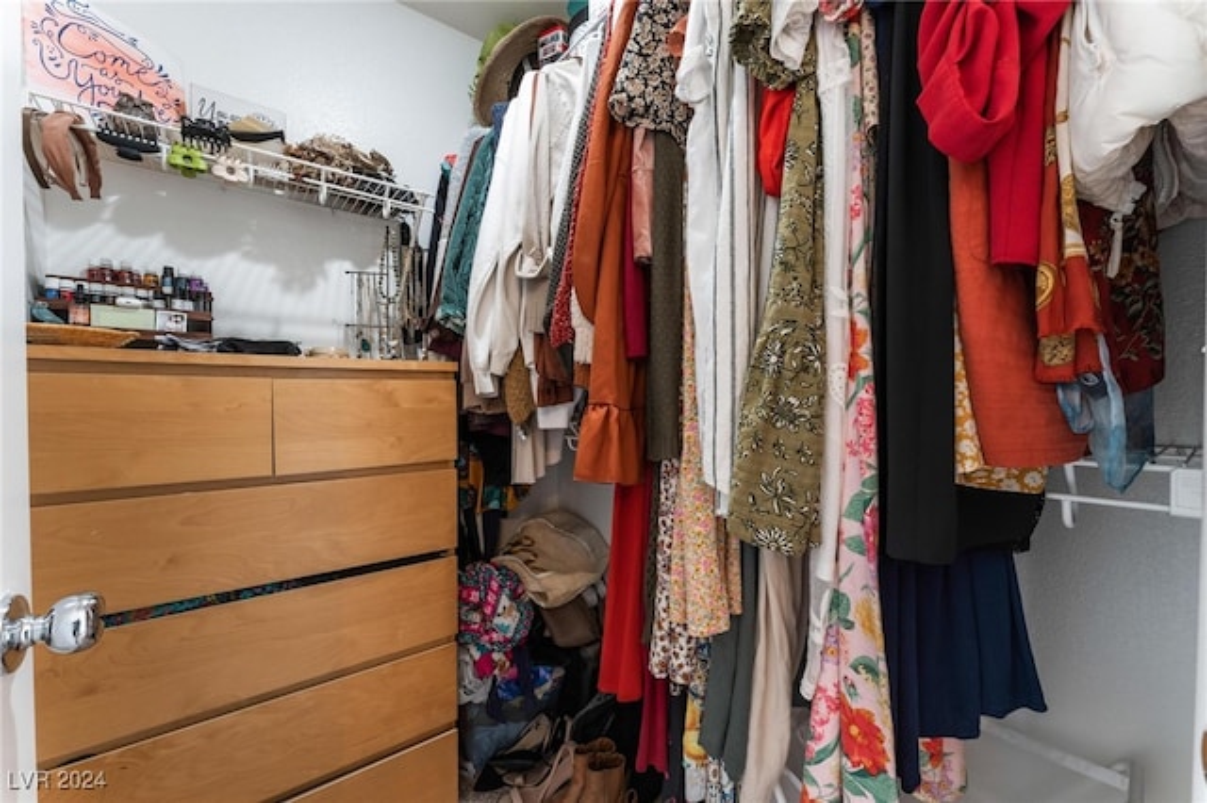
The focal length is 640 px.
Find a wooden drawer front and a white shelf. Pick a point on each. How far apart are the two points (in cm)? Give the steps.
Wooden drawer front: at (236, 536), depth ≈ 110.3 cm
White shelf: at (255, 168), depth ≈ 135.2 cm
Gap across the image ≈ 73.2 cm
Depth gap = 135.2 − 110.3 = 24.9 cm
Straight-line distance = √(gap across the image² + depth gap²) = √(73.2² + 24.9²) = 77.3 cm
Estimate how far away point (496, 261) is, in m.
1.294
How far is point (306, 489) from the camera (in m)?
1.183
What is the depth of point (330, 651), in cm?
120.3
